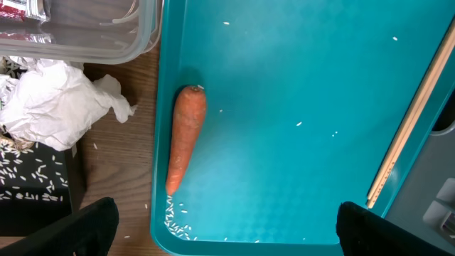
**To slide the teal tray at x=308, y=67 away from the centre of the photo, which side of it should I push, right or left?
A: left
B: right**
A: left

**Does moving the teal tray at x=308, y=67 to the image centre require decreasing its x-coordinate?
A: yes
B: no**
A: yes

